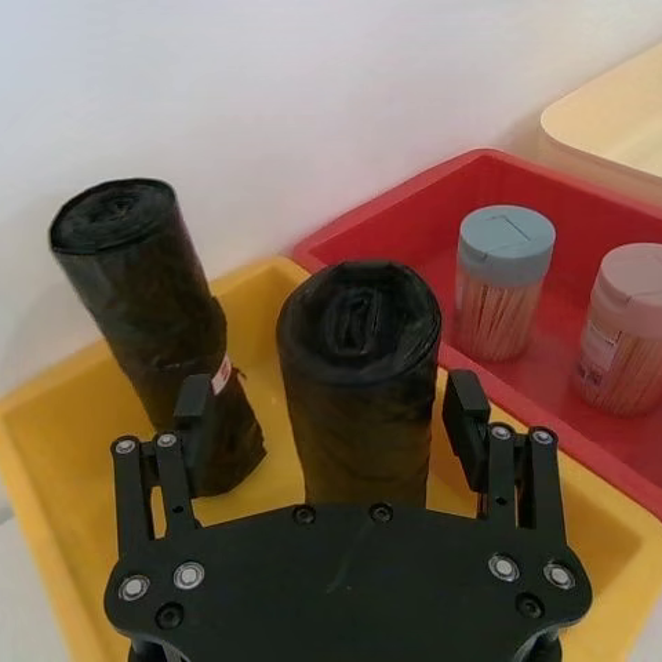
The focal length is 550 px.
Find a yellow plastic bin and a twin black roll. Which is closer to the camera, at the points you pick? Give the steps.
Yellow plastic bin: pixel (26, 414), depth ≈ 25.3 cm
Twin black roll: pixel (144, 305), depth ≈ 18.6 cm
Comparison: 18.6 < 25.3
Answer: twin black roll
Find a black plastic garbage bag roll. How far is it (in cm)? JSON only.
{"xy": [357, 374], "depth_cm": 12.3}
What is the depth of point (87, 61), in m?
0.220
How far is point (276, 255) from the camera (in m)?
0.317
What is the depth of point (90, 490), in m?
0.284
